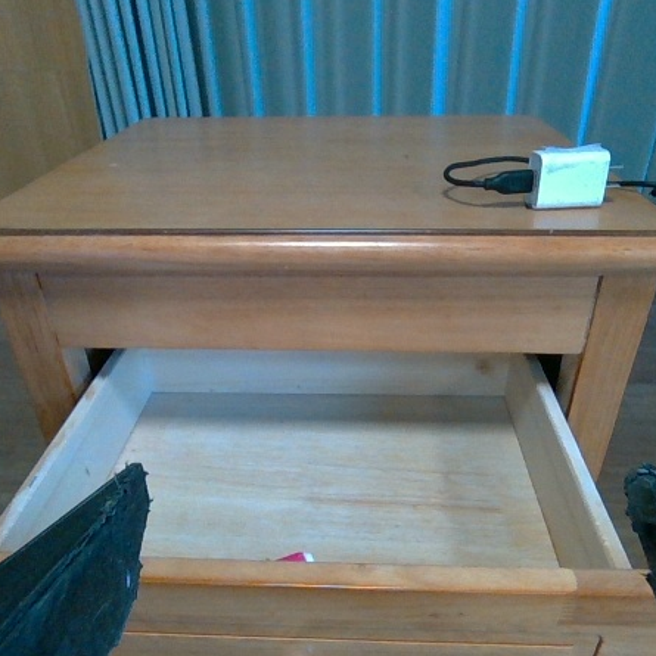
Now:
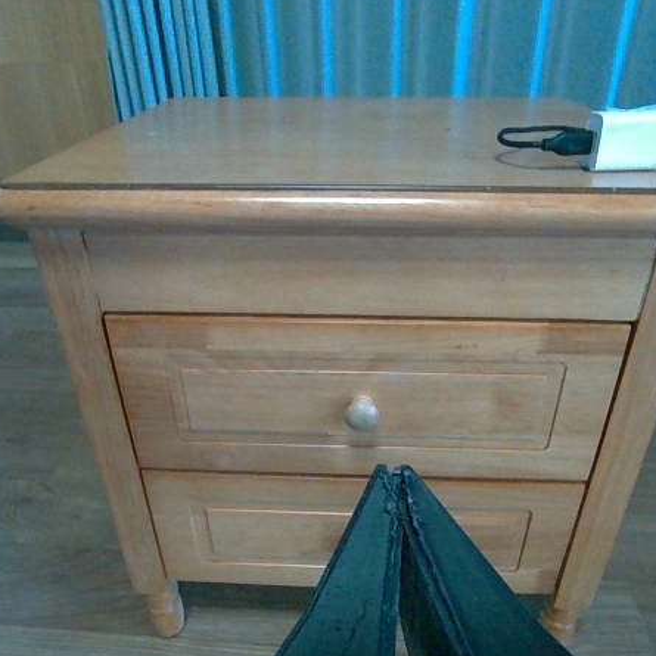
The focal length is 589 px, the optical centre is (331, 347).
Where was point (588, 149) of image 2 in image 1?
[530, 188]
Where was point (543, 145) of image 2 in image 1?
[484, 184]
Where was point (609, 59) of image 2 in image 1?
[587, 64]
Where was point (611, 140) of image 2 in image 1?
[550, 180]
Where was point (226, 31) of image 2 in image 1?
[205, 39]
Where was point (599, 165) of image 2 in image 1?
[540, 203]
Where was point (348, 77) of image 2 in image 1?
[328, 83]
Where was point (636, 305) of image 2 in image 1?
[580, 340]
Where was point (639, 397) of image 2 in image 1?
[587, 424]
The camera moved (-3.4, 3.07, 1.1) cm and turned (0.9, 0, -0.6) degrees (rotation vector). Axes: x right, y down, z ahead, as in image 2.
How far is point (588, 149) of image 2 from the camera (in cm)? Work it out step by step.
In image 1: (530, 188)
Lens distortion: small
Corrected for the turn = (530, 188) rotated by (-0.9, 0, 0.6) degrees = (531, 200)
Shift in x = 531 - 588 = -57 px
Pixels from centre = 531 - 331 = 200 px
Depth = (focal length * move right - pixels from centre * move ahead) / shift = (589 * (-3.4) - 200 * 1.1) / (-57) = (-2002.6 - 220) / (-57) = -2222.6 / (-57) = 39.0 cm
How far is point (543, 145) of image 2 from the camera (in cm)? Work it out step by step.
In image 1: (484, 184)
Lens distortion: small
Corrected for the turn = (484, 184) rotated by (-0.9, 0, 0.6) degrees = (485, 196)
Shift in x = 485 - 543 = -58 px
Pixels from centre = 485 - 331 = 154 px
Depth = (focal length * move right - pixels from centre * move ahead) / shift = (589 * (-3.4) - 154 * 1.1) / (-58) = (-2002.6 - 169.4) / (-58) = -2172 / (-58) = 37.4 cm
